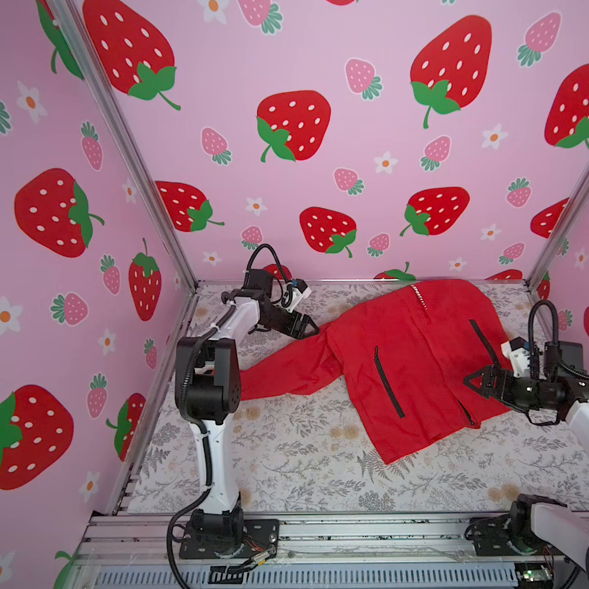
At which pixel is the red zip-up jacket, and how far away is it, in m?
(404, 357), 0.964 m
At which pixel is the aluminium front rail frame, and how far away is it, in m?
(138, 551), 0.735 m
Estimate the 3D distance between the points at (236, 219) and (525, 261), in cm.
95.1
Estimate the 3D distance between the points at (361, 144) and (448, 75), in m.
0.241
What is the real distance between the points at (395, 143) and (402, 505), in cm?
86.9
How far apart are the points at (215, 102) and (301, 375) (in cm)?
69.4
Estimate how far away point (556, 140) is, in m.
0.910
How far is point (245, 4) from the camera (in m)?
0.709
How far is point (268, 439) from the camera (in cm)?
89.2
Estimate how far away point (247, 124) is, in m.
0.881
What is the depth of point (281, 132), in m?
0.896
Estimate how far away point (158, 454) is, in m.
0.868
